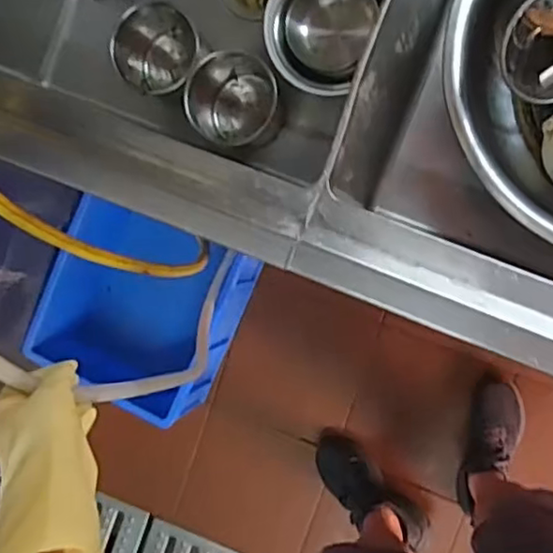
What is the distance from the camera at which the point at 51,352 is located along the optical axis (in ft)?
4.709

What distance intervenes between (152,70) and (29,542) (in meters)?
0.657

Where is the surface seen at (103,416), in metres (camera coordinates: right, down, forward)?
(-0.396, 0.328, 1.556)

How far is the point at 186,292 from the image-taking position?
64.53 inches

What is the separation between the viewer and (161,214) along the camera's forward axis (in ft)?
1.955

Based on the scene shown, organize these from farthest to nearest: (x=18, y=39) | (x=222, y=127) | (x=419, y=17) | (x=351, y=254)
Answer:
(x=18, y=39)
(x=222, y=127)
(x=419, y=17)
(x=351, y=254)

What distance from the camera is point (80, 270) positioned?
1.437 metres

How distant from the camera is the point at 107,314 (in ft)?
5.038

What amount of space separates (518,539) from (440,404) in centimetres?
59.5

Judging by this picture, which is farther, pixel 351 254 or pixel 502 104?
pixel 502 104

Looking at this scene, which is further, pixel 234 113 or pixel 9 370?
pixel 234 113

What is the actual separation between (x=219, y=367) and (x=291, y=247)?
945 millimetres

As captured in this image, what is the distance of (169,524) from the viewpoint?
1539 mm

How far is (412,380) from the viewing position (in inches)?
54.28

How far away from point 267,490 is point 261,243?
41.85 inches

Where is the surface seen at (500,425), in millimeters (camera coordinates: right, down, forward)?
(459, 304, 1243)

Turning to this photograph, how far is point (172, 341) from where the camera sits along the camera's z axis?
1.677 meters

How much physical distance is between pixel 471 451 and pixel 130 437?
2.599ft

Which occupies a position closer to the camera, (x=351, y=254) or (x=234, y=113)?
(x=351, y=254)

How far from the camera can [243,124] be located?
899mm

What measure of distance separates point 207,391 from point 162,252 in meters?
0.331

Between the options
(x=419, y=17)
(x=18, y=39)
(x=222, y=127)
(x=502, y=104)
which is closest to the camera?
(x=419, y=17)

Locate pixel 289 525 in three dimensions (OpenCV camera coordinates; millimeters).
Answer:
(37, 576, 1482)
